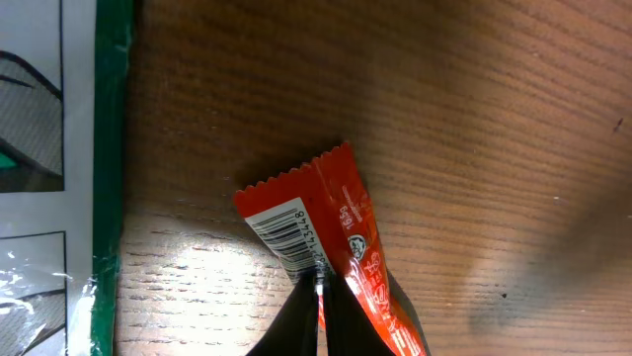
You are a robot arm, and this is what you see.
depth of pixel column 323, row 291 roughly 3.5 in
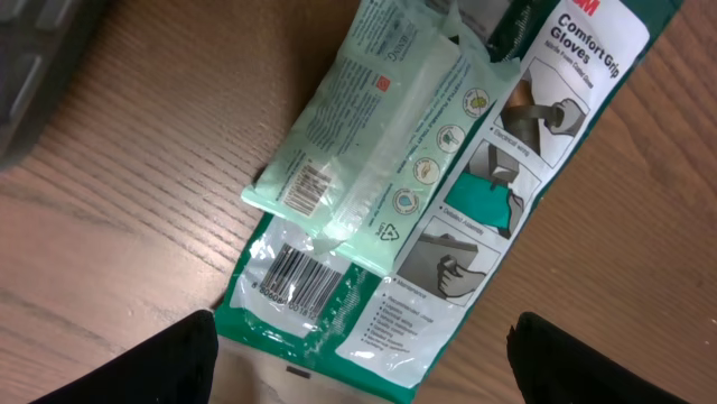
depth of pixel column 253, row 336 roughly 8.0 in
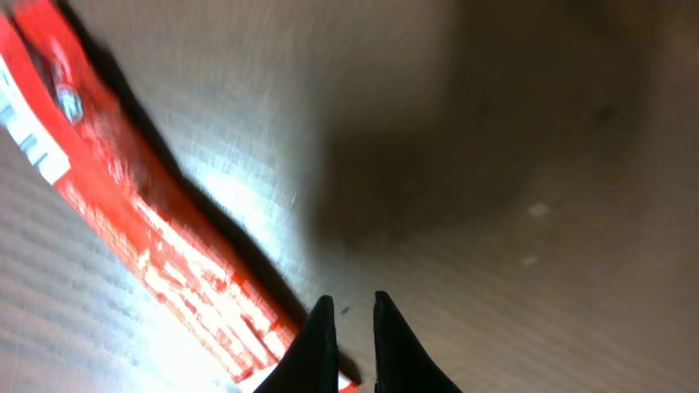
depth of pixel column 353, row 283 roughly 4.7 in
